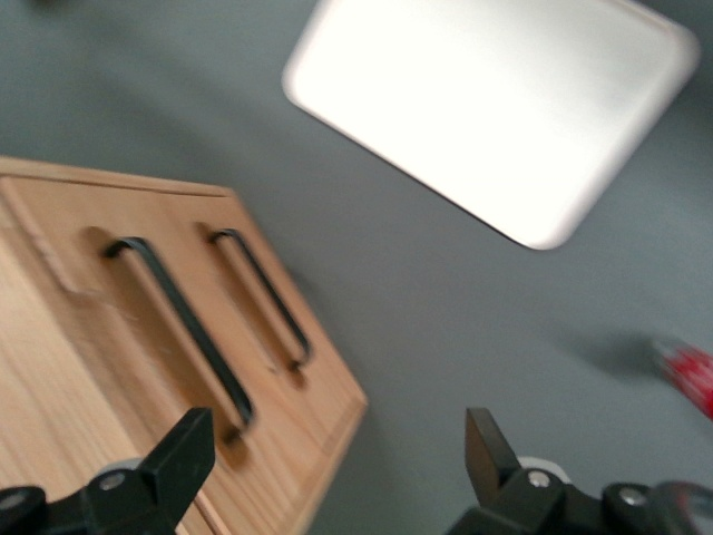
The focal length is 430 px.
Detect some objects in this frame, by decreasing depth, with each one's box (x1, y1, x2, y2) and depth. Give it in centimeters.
white tray: [283, 0, 699, 249]; 48.3 cm
red bottle: [653, 340, 713, 419]; 45.6 cm
wooden cabinet: [0, 158, 365, 534]; 30.3 cm

